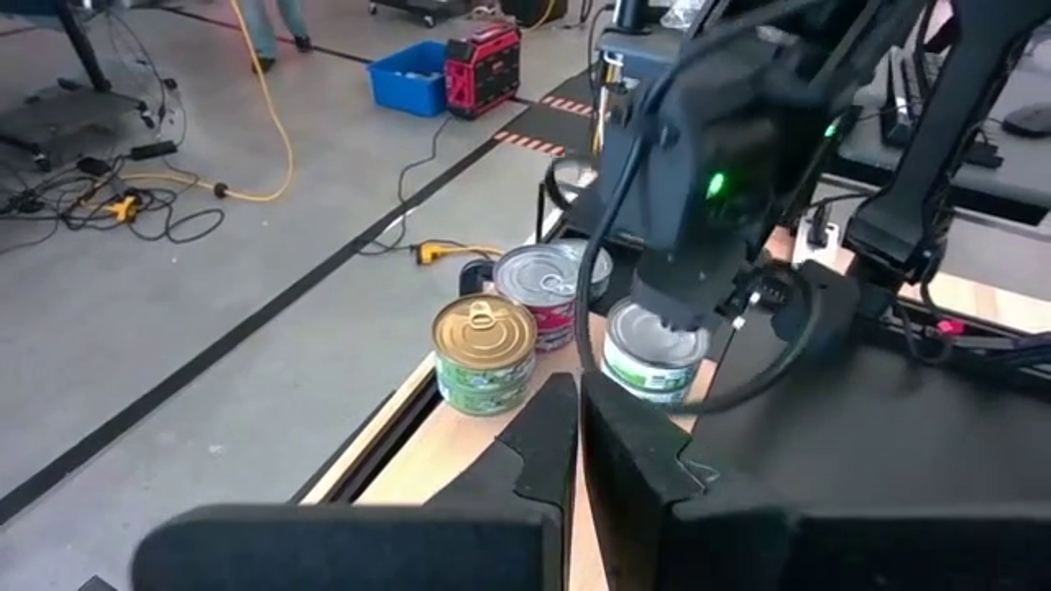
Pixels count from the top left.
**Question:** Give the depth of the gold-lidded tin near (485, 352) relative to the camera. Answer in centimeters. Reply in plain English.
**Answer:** Looking through the camera, the gold-lidded tin near (485, 352) is about 41.5 cm away.

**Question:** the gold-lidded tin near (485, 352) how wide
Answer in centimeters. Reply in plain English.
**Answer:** The span of the gold-lidded tin near (485, 352) from edge to edge is 7.4 cm.

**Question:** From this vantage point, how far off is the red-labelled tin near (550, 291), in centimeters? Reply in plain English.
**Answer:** Relative to the camera, the red-labelled tin near (550, 291) sits at a depth of 47.5 cm.

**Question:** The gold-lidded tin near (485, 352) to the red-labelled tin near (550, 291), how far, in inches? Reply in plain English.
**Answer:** Between the gold-lidded tin near (485, 352) and the red-labelled tin near (550, 291), the distance is 3.7 in.

